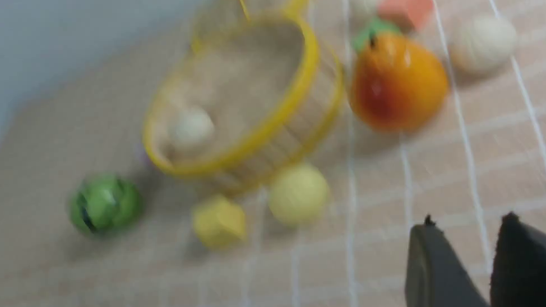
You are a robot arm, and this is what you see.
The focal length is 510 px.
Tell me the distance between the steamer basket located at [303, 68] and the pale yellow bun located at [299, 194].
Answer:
113 millimeters.
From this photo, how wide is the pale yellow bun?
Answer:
53 millimeters.
